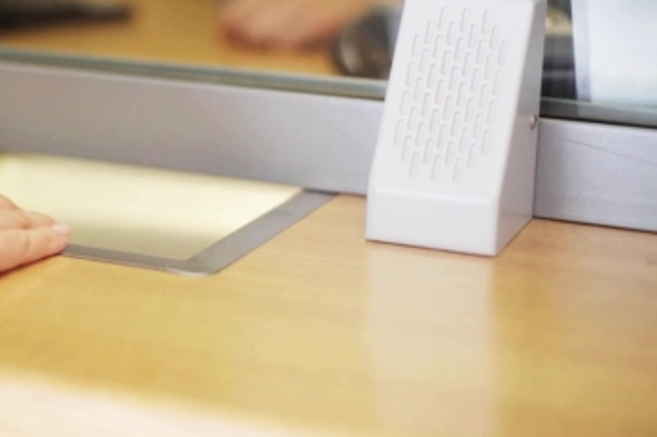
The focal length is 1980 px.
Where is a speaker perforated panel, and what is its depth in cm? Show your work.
Position in the image: (451, 95)
Edges: (432, 178), (470, 10)
Apparent span = sqrt((470 - 432)**2 + (178 - 10)**2) = 172 px
True span ~ 9.3 cm
Distance = focal length * true span / apparent span = 1980 * 9.3 / 172 = 107.1 cm
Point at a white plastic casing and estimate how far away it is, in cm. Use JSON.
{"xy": [459, 122], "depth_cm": 105.9}
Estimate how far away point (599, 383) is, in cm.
88.1
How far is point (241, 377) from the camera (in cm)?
87.7
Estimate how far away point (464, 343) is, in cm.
91.9
